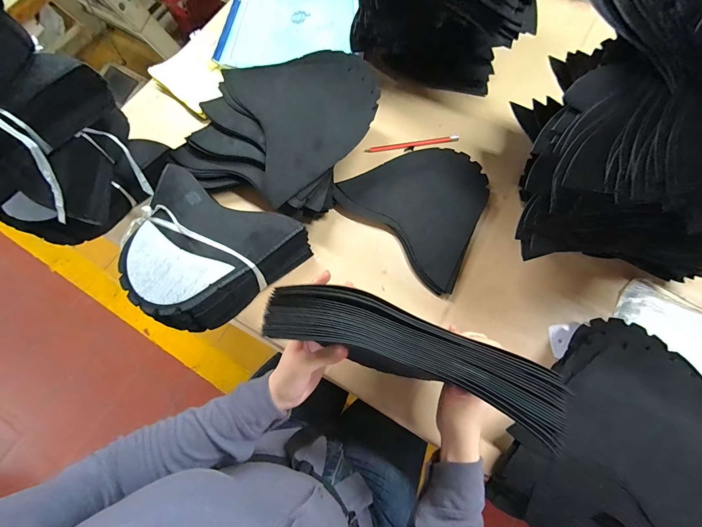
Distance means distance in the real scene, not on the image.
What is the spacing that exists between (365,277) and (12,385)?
154.8 cm

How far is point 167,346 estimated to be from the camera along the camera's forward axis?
1228mm

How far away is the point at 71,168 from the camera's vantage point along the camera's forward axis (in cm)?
44.4

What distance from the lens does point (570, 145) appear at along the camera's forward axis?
1.101ft

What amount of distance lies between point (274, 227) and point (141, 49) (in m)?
1.677

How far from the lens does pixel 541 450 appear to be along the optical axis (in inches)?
15.86

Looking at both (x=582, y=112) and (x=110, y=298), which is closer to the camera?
(x=582, y=112)

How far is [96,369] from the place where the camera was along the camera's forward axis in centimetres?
126.8

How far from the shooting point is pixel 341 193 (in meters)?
0.559

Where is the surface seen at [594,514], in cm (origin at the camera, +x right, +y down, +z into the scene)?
(29.7, 30.7, 38.9)

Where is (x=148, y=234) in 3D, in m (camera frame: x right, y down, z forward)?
(-0.295, -0.042, 0.465)

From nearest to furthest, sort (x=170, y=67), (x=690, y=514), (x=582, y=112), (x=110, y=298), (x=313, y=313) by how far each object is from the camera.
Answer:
(x=313, y=313) < (x=582, y=112) < (x=690, y=514) < (x=170, y=67) < (x=110, y=298)

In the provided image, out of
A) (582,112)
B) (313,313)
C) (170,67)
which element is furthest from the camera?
(170,67)

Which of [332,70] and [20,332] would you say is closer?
[332,70]

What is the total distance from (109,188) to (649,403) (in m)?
0.808

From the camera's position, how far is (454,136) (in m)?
0.600

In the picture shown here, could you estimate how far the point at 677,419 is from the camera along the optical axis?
38.3 centimetres

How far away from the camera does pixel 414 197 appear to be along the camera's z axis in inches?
21.57

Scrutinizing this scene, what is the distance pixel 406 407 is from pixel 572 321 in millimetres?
289

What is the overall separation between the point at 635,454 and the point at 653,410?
5.8cm

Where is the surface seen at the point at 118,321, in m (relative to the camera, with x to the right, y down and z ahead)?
(-0.930, 0.230, 1.275)

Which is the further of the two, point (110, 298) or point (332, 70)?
point (110, 298)

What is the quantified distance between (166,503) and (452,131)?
2.158ft
